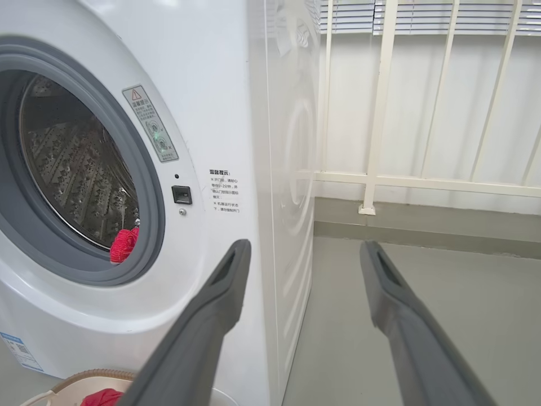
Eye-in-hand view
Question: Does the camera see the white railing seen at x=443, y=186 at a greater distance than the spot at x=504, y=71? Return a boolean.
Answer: true

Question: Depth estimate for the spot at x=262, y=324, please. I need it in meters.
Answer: Roughly 0.364 meters.

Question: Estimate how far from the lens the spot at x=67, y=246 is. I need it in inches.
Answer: Looks like 20.0 inches.

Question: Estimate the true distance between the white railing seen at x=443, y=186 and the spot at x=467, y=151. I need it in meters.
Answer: Estimated: 0.183 meters.

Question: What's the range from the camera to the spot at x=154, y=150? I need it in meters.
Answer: It's roughly 0.331 meters from the lens.

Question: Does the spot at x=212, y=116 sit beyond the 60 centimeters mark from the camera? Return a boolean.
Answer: false

